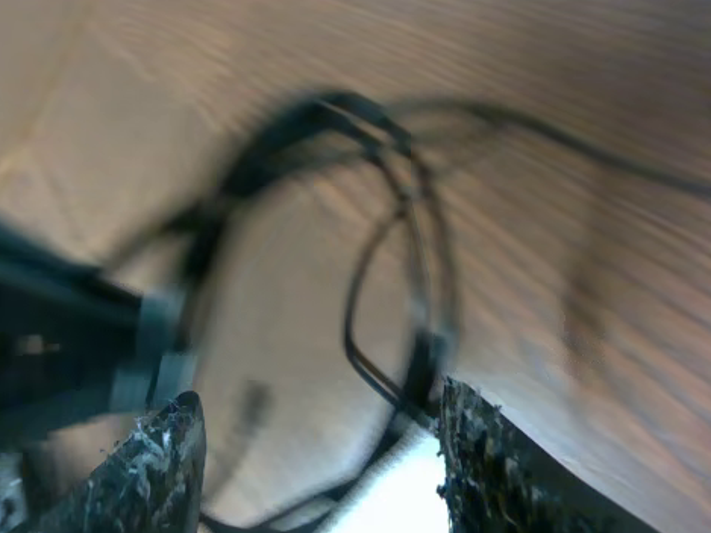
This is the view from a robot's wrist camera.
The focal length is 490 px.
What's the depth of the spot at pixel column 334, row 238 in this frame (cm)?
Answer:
33.4 centimeters
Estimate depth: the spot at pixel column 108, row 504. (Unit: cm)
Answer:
6.0 centimeters
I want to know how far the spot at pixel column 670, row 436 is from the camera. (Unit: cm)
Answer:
21.5 centimeters
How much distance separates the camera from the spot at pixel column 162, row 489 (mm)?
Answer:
71 millimeters
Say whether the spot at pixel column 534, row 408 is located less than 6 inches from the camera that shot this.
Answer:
no
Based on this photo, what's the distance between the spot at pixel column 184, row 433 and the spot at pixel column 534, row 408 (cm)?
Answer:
20.3 centimeters
